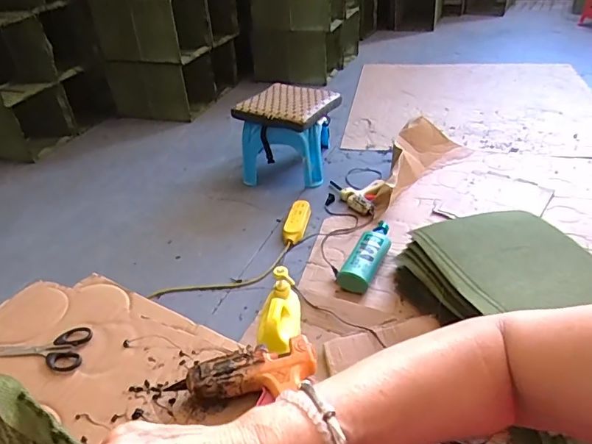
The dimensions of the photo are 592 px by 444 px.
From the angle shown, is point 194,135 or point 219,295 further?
point 194,135

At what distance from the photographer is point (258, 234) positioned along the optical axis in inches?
58.65

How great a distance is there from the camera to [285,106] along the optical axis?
1563 mm

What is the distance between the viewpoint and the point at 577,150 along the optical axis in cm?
175.0

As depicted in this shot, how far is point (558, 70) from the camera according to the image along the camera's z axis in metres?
2.318

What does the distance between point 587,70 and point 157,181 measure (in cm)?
207.5

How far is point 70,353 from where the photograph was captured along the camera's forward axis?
2.175 ft

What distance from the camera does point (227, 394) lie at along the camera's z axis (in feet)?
1.907

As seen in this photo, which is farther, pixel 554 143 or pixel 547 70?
pixel 547 70

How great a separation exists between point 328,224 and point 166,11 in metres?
1.095

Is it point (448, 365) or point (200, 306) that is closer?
point (448, 365)

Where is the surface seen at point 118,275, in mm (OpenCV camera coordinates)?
(-504, 151, 1364)

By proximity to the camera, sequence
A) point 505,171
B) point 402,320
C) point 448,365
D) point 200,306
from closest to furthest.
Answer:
point 448,365 < point 402,320 < point 200,306 < point 505,171

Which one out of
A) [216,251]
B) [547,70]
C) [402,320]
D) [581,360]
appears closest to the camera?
[581,360]

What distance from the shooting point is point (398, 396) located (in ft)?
1.021

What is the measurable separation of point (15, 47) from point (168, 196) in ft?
2.690

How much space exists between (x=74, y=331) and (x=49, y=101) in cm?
158.2

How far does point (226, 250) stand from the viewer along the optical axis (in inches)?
56.63

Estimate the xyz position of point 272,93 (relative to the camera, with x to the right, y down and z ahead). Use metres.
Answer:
(-0.080, -0.432, 1.617)

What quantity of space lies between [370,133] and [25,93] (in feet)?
4.442

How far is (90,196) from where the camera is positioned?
5.641 feet

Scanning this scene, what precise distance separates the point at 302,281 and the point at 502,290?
1.591 feet

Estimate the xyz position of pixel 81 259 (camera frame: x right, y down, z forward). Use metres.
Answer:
(-0.643, 0.114, 1.440)
